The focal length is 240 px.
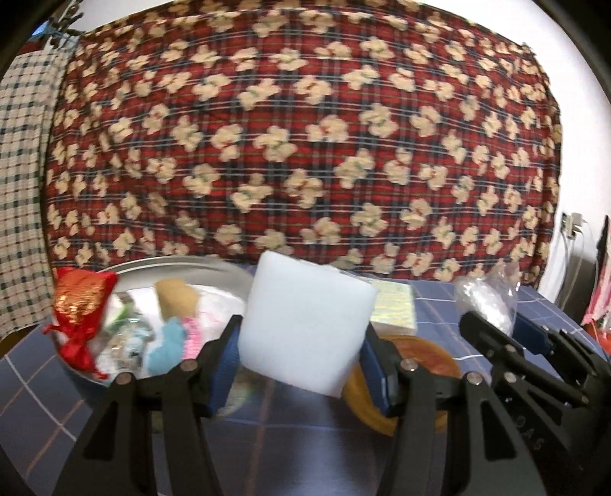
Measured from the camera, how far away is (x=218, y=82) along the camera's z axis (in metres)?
0.36

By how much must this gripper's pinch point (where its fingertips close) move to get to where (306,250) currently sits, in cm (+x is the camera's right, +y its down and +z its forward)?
(1.7, -5.7, 35.6)

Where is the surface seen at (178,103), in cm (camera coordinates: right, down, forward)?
(-25.5, -33.4, 36.4)

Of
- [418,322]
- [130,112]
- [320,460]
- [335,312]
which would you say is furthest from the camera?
[130,112]

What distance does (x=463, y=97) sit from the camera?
13.14 inches

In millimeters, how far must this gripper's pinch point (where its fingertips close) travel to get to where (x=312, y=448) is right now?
112

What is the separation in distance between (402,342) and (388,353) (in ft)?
0.45

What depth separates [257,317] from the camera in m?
0.10

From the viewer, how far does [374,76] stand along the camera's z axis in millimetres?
353

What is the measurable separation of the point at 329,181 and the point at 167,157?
1.128ft

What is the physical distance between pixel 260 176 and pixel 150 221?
305 millimetres

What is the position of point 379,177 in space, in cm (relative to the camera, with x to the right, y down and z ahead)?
(16.0, -16.6, 42.3)

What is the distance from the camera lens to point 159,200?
0.45 metres

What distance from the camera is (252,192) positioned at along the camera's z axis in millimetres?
437

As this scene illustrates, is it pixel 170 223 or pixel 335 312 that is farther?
pixel 170 223

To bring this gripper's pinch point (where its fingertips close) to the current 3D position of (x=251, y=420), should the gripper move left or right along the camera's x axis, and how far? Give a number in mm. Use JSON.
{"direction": "left", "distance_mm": 40}

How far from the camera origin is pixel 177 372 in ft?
0.23

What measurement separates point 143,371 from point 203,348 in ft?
0.55

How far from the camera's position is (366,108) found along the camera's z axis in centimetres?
37.0

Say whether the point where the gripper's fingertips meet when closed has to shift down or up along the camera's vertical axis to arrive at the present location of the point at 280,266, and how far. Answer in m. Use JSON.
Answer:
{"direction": "up", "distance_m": 0.032}

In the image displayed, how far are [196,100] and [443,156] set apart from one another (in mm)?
540

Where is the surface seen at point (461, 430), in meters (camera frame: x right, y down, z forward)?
(0.051, 0.053, 0.045)

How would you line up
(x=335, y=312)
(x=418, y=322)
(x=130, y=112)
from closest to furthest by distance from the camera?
(x=335, y=312) < (x=418, y=322) < (x=130, y=112)

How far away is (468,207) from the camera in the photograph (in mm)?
453

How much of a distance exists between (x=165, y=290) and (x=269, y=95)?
0.39 metres

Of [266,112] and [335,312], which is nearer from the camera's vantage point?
[335,312]

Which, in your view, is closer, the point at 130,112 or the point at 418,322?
the point at 418,322
